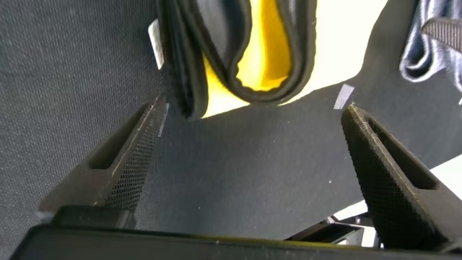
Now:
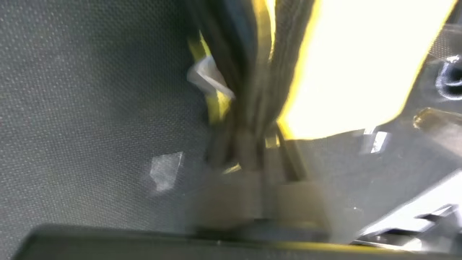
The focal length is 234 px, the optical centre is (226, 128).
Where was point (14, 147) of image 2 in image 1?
[32, 83]
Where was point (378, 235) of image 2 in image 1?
[358, 219]
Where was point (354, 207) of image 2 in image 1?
[330, 182]
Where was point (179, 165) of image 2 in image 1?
[165, 116]
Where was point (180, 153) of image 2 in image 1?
[167, 106]
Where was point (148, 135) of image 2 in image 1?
[139, 86]
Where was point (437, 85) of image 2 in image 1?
[401, 69]
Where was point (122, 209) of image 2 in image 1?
hidden
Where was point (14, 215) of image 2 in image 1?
[29, 142]
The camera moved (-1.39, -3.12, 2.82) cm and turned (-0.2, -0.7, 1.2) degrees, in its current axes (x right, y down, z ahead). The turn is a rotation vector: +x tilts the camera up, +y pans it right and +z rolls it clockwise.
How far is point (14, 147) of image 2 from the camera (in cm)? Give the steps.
Match in image 1: (32, 83)
Lens distortion: small
Corrected for the turn = (32, 83) rotated by (0.2, 0.7, -1.2) degrees = (36, 87)
Shift in y = 87 - 147 = -60 px
Pixels from centre = 87 - 128 = -41 px
Depth = (focal length * move down - pixels from centre * move ahead) / shift = (234 * (-3.12) - (-41) * 2.82) / (-60) = (-730.08 - (-115.62)) / (-60) = -614.46 / (-60) = 10.2 cm
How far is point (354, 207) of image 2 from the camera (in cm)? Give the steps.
Match in image 1: (330, 182)
Lens distortion: small
Corrected for the turn = (330, 182) rotated by (0.2, 0.7, -1.2) degrees = (334, 179)
Shift in y = 179 - 207 = -28 px
Pixels from centre = 179 - 128 = 51 px
Depth = (focal length * move down - pixels from centre * move ahead) / shift = (234 * (-3.12) - 51 * 2.82) / (-28) = (-730.08 - 143.82) / (-28) = -873.9 / (-28) = 31.2 cm
